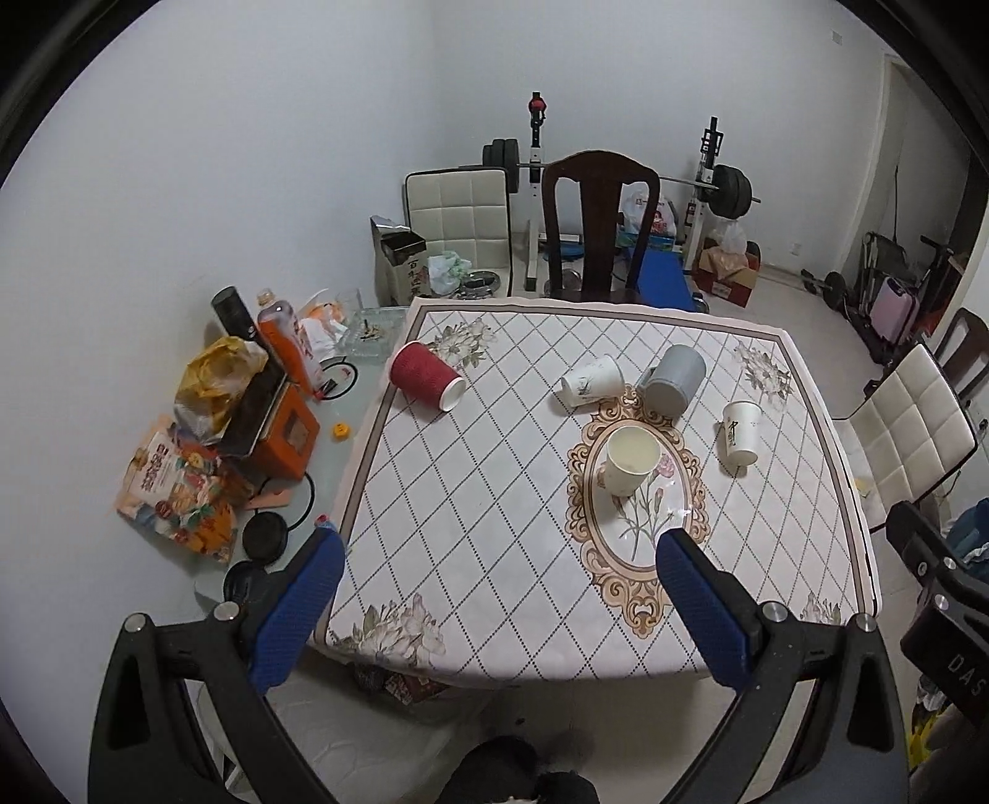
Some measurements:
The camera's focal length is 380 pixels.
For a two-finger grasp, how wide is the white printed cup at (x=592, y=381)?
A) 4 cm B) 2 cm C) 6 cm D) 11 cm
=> C
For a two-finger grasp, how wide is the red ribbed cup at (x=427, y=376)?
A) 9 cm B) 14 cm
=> A
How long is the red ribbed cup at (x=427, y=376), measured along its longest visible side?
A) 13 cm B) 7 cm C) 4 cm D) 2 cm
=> A
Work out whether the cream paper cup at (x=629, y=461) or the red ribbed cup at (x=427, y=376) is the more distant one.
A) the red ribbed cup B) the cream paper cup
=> A
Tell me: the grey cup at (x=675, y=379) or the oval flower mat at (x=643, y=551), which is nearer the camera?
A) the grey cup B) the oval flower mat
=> B
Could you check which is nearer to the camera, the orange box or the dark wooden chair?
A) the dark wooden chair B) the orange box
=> B
